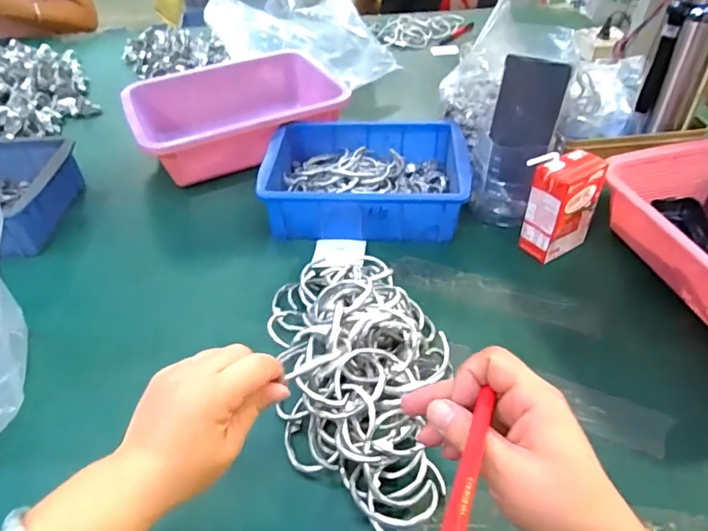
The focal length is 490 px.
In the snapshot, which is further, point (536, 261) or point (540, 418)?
point (536, 261)

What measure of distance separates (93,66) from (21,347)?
2.436 feet

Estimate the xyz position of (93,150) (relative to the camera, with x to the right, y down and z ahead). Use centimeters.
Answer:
(-41.9, -18.6, 78.7)

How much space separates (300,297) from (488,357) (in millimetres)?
272

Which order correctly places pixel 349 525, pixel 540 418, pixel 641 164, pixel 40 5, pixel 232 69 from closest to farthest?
1. pixel 540 418
2. pixel 349 525
3. pixel 641 164
4. pixel 232 69
5. pixel 40 5

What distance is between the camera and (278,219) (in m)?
0.579

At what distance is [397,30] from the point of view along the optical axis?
103.9 centimetres

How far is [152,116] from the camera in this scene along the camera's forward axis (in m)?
0.773

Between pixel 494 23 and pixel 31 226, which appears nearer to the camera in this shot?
pixel 31 226

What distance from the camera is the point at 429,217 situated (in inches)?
22.08

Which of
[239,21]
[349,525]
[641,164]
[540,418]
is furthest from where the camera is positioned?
[239,21]

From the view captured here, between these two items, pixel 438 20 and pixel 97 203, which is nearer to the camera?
pixel 97 203

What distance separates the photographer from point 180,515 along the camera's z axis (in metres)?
0.364

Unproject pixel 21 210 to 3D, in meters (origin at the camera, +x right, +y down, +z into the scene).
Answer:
(-0.378, -0.063, 0.554)

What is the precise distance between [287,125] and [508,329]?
39.3cm

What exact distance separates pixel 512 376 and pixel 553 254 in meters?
0.319

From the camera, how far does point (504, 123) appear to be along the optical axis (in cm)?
57.9

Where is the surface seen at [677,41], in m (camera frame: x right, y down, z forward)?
(0.382, -0.266, 0.590)

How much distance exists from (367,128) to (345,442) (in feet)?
1.416

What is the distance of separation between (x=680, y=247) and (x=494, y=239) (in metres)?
0.186

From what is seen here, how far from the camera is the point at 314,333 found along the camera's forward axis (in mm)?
409

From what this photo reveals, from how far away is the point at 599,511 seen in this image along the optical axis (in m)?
0.241

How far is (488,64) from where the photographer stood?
63.7 centimetres
